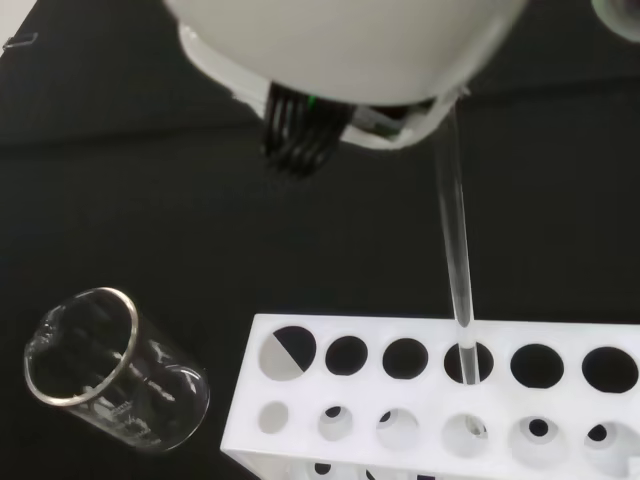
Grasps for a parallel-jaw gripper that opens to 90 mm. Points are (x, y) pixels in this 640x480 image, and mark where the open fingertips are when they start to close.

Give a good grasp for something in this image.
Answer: [[51, 429], [155, 299]]

